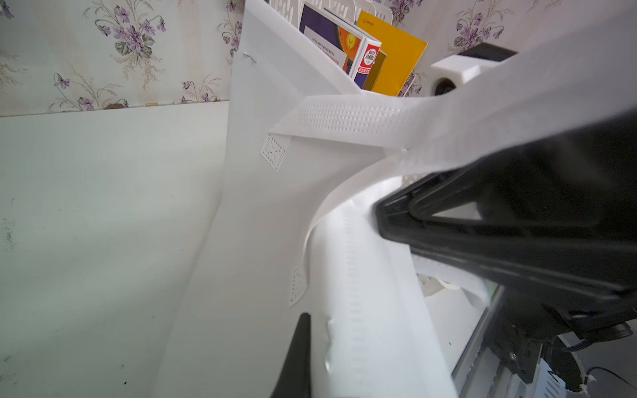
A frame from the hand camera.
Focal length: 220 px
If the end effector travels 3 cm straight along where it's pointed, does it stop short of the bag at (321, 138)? yes
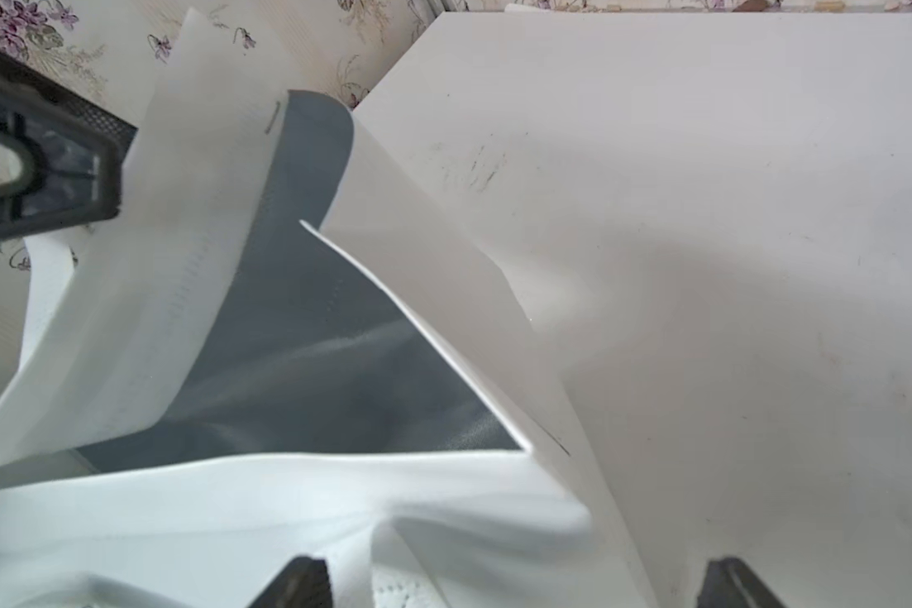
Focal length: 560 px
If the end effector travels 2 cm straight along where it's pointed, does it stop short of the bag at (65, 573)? yes
